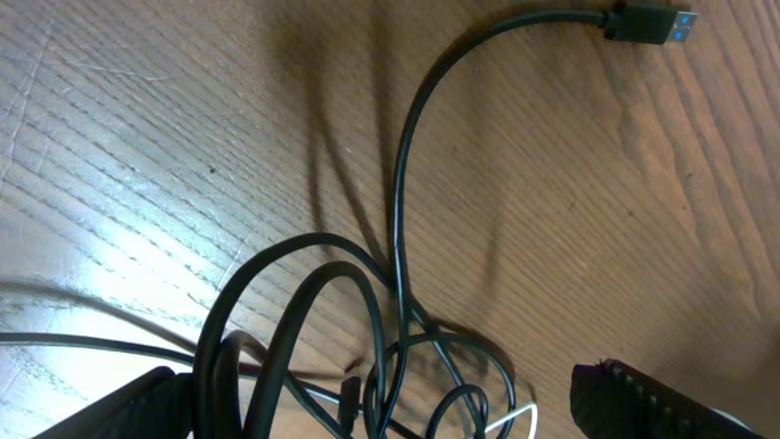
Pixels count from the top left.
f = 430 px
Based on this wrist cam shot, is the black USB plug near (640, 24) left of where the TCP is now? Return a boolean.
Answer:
false
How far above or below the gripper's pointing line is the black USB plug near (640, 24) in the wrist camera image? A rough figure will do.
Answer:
up: 7 centimeters
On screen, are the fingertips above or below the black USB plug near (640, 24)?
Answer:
below
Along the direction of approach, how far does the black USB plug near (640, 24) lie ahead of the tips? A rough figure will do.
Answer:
about 13 centimeters
